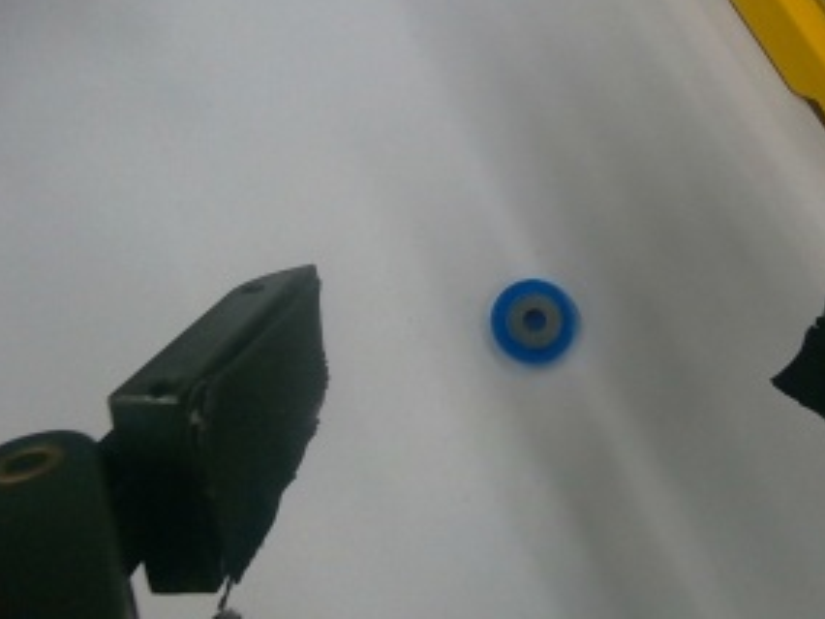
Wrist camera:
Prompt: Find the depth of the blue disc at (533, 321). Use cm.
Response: 21.8 centimeters.

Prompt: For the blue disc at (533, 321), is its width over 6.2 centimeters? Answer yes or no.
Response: No.

